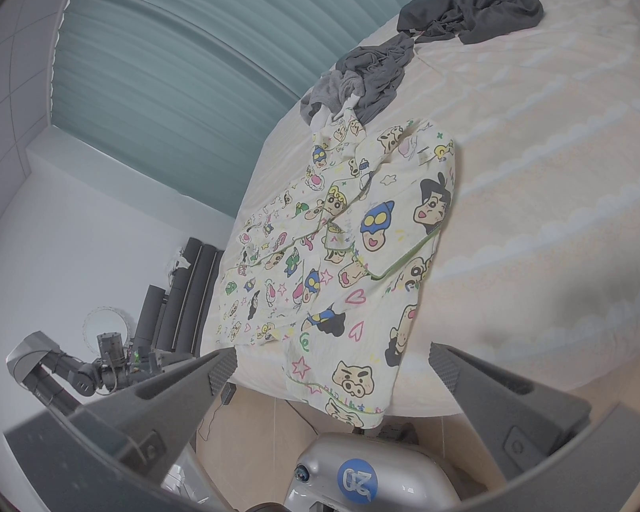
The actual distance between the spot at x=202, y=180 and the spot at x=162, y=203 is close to fifty-three centimetres.
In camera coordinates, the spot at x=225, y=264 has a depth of seventy-eight centimetres.
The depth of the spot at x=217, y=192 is two hundred thirteen centimetres.
